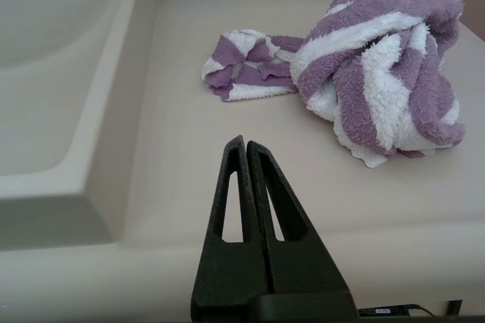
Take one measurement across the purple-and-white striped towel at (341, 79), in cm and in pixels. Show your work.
Actual size: about 19.0 cm
Endpoints: (205, 82), (445, 78)
Size in the image = sqrt((445 - 205)^2 + (82 - 78)^2) = 240 px
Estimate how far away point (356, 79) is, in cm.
20.5
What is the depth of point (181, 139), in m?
0.257
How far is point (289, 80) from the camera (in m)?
0.290
